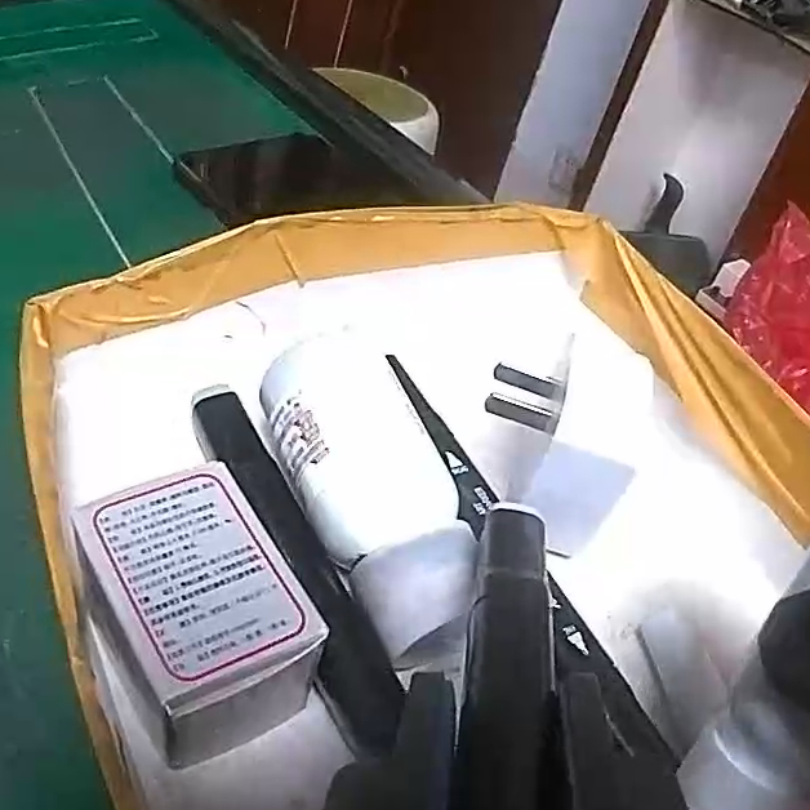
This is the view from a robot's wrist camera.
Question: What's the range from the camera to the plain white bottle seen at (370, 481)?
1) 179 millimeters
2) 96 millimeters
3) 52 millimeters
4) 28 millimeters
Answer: 1)

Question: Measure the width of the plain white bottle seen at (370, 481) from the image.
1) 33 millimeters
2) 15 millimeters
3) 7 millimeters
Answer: 1)

